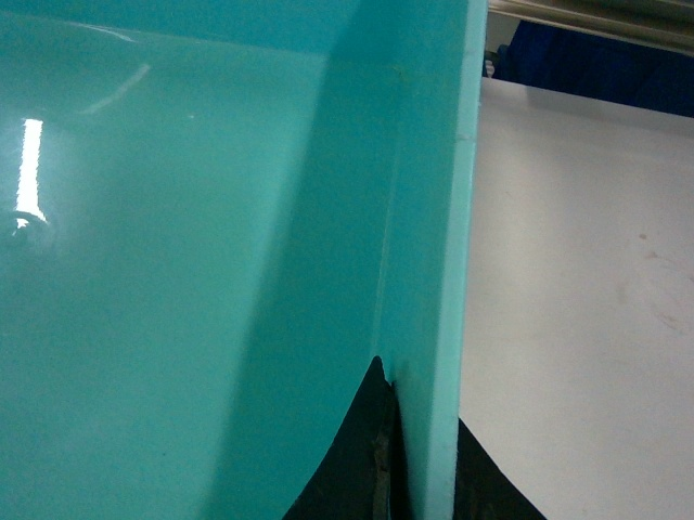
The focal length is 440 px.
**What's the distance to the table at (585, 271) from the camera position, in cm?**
About 34.8 centimetres from the camera.

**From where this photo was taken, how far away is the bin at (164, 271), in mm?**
Roughly 166 millimetres.

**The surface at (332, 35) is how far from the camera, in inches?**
Approximately 7.1 inches.

